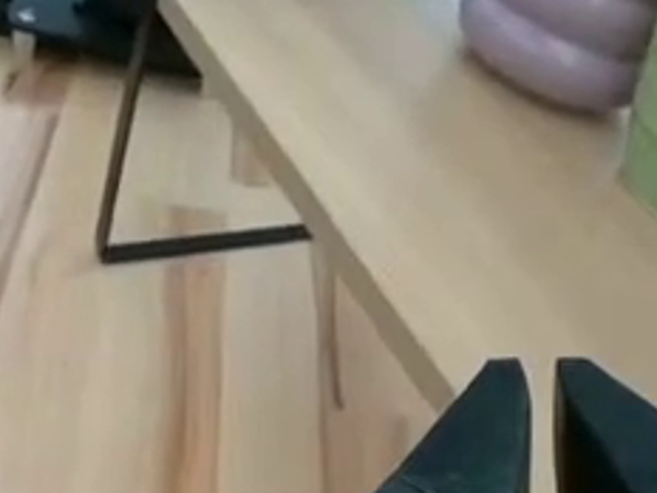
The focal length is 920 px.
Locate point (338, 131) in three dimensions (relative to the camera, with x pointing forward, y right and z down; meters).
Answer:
(0.304, 0.004, -0.038)

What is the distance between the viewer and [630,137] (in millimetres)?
321

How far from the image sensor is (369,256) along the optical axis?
0.259 metres

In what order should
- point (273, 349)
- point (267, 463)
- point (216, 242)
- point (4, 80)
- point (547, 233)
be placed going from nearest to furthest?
1. point (547, 233)
2. point (267, 463)
3. point (273, 349)
4. point (216, 242)
5. point (4, 80)

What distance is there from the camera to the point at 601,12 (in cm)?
32.6

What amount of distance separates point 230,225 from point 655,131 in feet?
0.813

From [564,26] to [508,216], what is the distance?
0.088 metres

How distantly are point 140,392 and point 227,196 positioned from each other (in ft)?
0.476

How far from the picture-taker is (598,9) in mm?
326

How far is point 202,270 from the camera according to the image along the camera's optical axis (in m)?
0.457

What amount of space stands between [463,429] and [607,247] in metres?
0.224

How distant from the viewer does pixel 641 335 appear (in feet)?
0.858

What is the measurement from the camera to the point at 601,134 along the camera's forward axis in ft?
1.156

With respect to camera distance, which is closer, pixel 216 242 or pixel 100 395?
pixel 100 395

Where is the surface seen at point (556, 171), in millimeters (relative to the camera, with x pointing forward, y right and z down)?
(322, 83, -27)

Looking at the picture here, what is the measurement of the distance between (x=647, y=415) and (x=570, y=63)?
0.275 meters

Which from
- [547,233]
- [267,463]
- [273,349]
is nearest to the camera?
[547,233]

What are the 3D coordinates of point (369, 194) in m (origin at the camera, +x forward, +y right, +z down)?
(0.282, 0.014, -0.016)

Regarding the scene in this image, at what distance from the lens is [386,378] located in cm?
43.1

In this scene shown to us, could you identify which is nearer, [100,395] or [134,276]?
[100,395]

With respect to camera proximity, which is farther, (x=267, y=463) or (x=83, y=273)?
(x=83, y=273)

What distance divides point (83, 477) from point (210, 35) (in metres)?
0.169

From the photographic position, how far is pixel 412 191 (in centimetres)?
28.9
